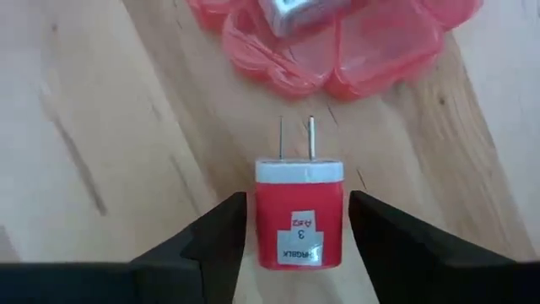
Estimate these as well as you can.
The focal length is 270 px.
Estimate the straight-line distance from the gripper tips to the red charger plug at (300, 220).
The red charger plug at (300, 220) is located 0.016 m from the end effector's fingertips.
